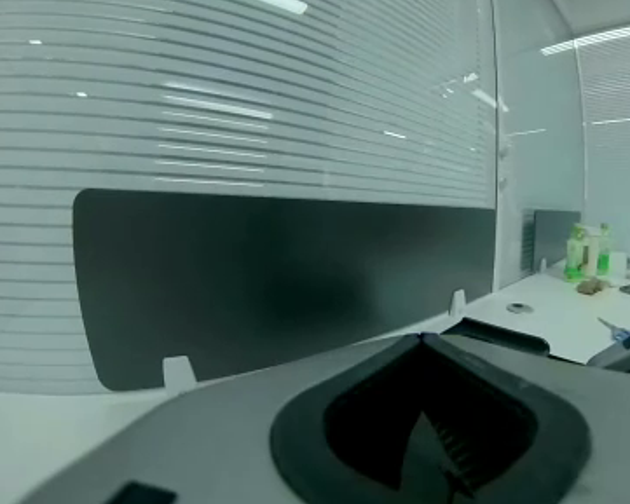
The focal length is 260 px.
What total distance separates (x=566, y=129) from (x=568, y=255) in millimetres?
820

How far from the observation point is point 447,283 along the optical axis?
52.7 cm

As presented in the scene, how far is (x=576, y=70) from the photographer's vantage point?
902 mm

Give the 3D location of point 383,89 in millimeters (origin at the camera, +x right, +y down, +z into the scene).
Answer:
(112, -310, 435)

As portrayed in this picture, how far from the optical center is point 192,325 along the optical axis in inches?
13.53

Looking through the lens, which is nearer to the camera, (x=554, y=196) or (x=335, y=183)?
(x=335, y=183)

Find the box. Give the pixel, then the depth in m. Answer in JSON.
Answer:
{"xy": [506, 333], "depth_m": 0.294}

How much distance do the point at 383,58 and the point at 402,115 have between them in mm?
124

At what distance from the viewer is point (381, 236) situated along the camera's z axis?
0.432 meters

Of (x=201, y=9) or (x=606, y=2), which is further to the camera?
(x=606, y=2)

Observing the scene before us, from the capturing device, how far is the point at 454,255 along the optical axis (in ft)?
1.713

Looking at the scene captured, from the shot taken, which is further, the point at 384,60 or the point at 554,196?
the point at 554,196

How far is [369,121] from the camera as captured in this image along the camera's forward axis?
0.436m

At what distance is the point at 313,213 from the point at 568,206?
1409 mm

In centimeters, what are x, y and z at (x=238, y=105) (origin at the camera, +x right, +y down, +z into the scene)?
(-11.9, -19.8, 35.2)

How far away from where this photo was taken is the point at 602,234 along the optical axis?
595 millimetres

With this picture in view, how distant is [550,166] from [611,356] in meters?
1.096

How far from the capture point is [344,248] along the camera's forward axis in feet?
1.341
